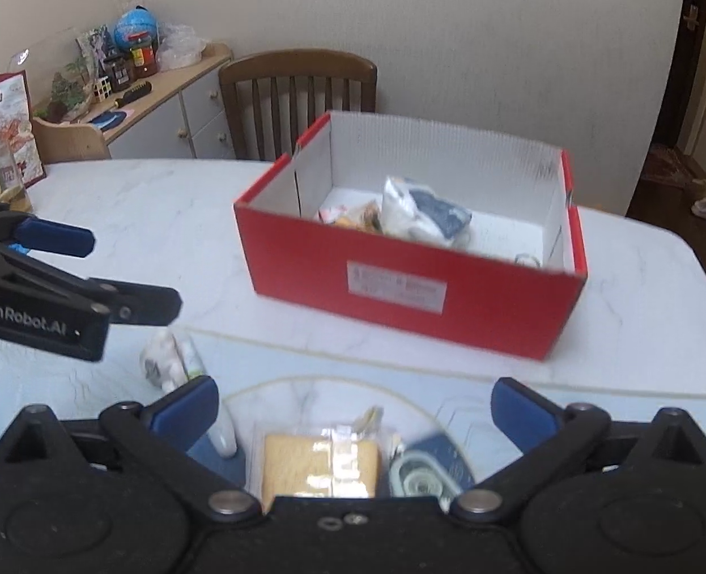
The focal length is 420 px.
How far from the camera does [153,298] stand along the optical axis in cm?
19.2

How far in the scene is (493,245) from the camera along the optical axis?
45.9 centimetres

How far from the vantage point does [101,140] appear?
2.208 ft

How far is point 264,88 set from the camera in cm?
112.5

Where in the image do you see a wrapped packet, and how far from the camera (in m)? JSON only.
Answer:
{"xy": [318, 464], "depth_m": 0.270}

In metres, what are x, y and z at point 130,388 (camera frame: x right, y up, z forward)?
(-0.204, -0.094, 0.340)

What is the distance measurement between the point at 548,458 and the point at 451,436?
0.255 metres

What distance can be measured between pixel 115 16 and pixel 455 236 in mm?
1271

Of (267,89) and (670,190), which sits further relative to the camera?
(670,190)

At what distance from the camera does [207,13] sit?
1017 millimetres

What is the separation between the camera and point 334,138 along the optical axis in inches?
19.54

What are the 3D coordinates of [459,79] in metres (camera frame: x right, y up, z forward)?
(0.299, 0.581, 1.054)

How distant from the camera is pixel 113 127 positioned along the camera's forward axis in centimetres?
72.8

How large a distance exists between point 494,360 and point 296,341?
0.584 feet

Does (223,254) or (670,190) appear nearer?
(223,254)

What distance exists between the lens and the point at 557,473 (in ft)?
0.211

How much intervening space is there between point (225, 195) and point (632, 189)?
126.9 centimetres

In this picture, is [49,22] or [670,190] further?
[670,190]
